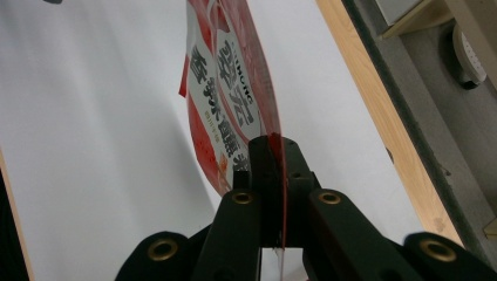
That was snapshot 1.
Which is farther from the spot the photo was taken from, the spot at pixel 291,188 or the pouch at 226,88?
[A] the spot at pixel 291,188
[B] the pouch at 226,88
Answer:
B
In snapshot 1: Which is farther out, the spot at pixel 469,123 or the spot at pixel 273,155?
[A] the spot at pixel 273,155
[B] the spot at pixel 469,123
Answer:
B
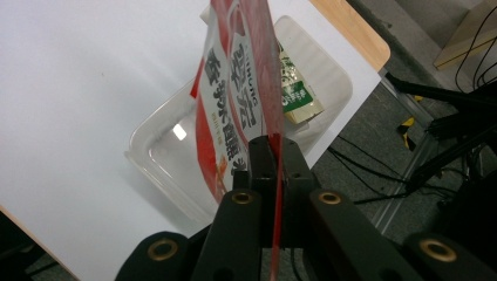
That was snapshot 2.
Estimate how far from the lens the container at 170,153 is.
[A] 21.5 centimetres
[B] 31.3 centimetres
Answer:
B
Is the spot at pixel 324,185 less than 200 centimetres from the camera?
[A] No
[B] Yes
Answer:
B
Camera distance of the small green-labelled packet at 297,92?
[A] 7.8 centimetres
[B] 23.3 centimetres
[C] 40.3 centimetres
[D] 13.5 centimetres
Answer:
B
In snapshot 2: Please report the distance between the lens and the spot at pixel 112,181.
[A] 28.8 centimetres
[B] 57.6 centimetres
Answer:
A
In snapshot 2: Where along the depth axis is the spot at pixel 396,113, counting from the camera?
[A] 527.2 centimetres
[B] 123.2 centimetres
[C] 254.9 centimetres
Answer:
B
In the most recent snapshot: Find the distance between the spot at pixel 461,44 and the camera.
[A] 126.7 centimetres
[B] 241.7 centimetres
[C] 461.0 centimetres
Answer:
A
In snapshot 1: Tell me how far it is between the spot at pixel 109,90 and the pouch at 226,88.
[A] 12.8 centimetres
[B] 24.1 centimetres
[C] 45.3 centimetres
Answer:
B
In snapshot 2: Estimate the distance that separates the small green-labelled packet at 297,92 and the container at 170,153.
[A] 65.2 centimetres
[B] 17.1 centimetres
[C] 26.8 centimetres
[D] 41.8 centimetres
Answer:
B
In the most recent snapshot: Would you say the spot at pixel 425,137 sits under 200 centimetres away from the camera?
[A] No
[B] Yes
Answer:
B
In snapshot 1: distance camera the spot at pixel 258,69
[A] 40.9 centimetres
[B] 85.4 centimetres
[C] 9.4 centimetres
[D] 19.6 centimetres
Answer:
C
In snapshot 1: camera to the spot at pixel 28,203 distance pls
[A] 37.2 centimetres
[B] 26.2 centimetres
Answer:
B
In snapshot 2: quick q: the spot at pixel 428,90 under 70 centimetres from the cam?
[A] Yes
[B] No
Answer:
B
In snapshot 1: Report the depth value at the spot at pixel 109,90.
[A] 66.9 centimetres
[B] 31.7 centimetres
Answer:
B
